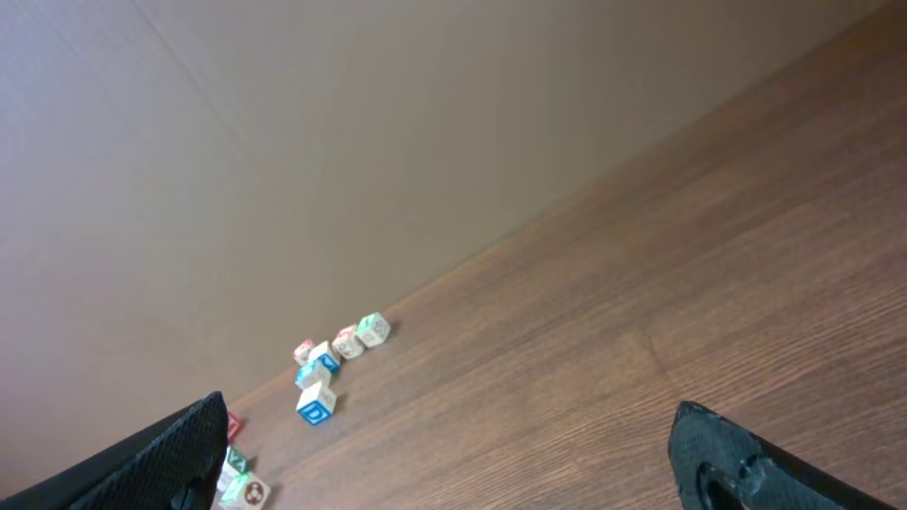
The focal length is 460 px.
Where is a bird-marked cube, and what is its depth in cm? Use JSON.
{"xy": [316, 398], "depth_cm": 51.6}
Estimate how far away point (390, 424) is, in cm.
44.3
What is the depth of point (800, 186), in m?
0.377
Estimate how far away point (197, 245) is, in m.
0.633
